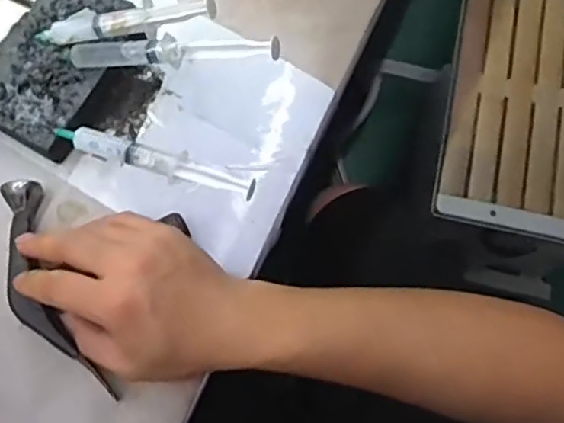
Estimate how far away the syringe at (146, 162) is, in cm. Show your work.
Edge pixels: (53, 130), (255, 191)
True size ≈ 14.7 cm
Apparent size = √((255 - 53)² + (191 - 130)²) = 211 px
Focal length ≈ 610 px
Depth = focal length · true size / apparent size = 610 · 14.7 / 211 = 42.5 cm
